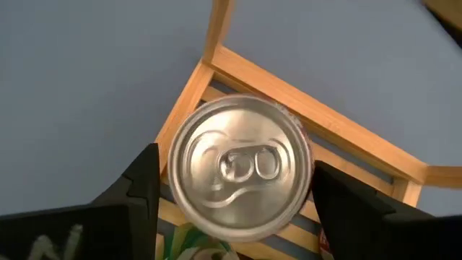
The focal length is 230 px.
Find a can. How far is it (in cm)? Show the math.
Location: (241, 156)
Endpoints: (218, 237), (260, 98)
Size in pixels = √((260 − 218)² + (237 − 98)²) = 145 px
Actual size ≈ 5.2 cm
Distance from the camera = focal length × actual size / size in pixels = 230 × 5.2 / 145 = 8.2 cm
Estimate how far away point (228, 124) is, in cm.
8.8
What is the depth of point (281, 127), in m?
0.087
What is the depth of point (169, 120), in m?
0.191
